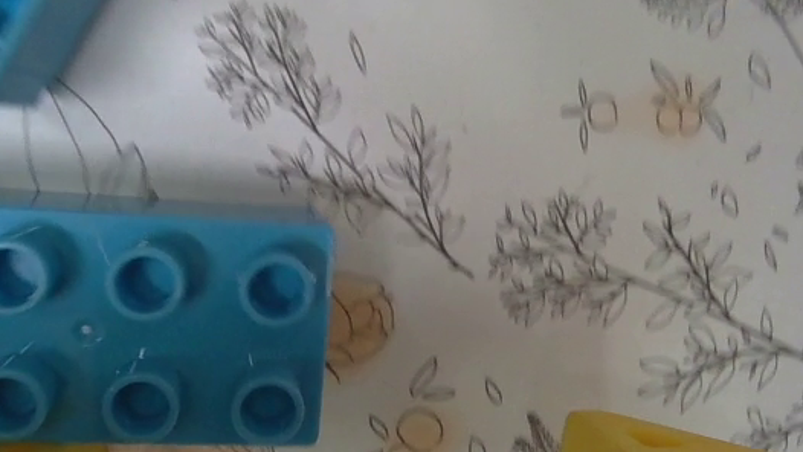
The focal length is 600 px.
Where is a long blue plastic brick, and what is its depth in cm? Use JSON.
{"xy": [80, 318], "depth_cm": 7.5}
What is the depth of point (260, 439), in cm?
7.8
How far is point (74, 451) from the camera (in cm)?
8.2
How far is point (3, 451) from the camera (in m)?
0.078
